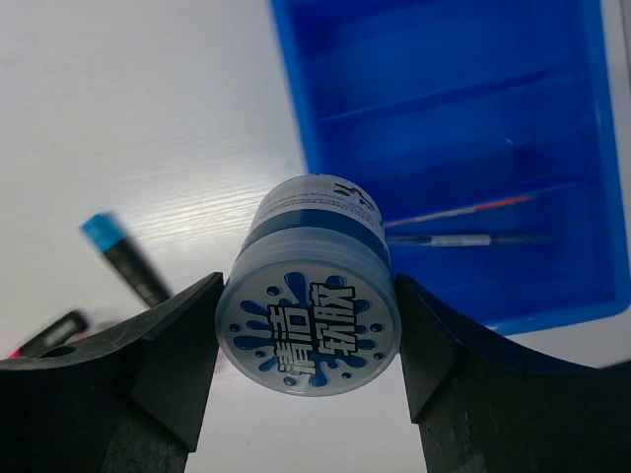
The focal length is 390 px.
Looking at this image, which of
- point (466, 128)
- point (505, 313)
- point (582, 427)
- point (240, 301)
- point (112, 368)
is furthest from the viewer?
point (466, 128)

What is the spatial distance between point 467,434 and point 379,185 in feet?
0.923

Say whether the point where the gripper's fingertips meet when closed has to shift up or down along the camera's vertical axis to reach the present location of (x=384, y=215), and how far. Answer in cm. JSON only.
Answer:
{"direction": "up", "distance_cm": 3.5}

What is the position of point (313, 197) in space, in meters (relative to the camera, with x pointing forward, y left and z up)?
(0.145, 0.004, 0.013)

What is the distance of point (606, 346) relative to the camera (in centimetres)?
34.7

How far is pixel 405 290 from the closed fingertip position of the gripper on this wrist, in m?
0.040

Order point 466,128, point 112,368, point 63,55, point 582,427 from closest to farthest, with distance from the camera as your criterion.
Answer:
point 582,427 → point 112,368 → point 466,128 → point 63,55

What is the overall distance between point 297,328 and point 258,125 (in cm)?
25.6

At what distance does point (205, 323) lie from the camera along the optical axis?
121mm

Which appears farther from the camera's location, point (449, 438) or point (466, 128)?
point (466, 128)

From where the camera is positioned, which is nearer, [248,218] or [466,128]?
[466,128]

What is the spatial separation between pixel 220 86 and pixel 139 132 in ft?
0.287

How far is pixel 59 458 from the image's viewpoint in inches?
2.38

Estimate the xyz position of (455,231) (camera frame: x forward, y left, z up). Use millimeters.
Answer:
(338, -115, 2)

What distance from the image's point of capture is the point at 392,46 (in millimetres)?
319

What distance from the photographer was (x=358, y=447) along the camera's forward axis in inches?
15.11

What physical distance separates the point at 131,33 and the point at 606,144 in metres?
0.385

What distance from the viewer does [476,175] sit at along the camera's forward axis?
0.329 metres

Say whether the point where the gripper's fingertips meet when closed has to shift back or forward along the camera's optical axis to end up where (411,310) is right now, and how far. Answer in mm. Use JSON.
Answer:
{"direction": "back", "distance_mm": 33}

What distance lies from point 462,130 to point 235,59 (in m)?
0.206

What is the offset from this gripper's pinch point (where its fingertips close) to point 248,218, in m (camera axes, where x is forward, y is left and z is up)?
(0.208, 0.063, 0.033)

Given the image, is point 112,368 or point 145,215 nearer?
point 112,368

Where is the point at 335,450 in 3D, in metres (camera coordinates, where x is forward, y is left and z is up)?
(0.386, -0.012, -0.219)

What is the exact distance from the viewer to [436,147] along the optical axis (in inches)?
12.96

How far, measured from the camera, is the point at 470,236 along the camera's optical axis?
33.4 centimetres

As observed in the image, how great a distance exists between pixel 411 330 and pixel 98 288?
36.5 cm

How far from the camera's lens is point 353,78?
1.072ft
